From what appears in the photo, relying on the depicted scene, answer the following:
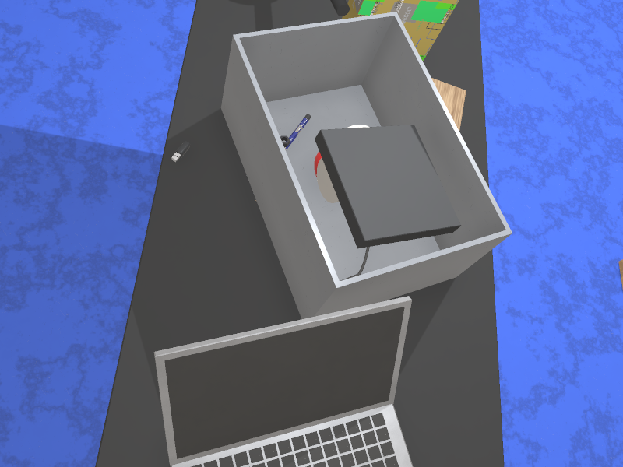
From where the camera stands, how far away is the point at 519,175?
213.3 centimetres

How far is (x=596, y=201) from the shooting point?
2.165 m

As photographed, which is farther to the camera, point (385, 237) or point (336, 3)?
point (336, 3)

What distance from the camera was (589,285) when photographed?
2.011 m

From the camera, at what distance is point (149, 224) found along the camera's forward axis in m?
0.874

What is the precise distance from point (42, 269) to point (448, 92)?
115.1 centimetres

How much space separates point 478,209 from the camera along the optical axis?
847mm

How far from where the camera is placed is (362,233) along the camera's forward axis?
2.483 ft

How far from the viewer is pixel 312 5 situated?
111.9cm

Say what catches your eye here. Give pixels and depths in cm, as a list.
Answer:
- pencil (298, 129): 98.6 cm
- box (385, 184): 81.0 cm

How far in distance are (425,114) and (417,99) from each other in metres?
0.028

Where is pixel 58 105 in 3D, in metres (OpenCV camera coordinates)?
(-0.761, -0.385, 1.834)

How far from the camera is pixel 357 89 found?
1.058 meters

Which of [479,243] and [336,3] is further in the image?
[336,3]

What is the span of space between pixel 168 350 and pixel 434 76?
73.1cm

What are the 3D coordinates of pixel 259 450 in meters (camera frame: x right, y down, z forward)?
(-0.065, 0.274, 0.771)

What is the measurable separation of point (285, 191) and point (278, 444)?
12.77 inches
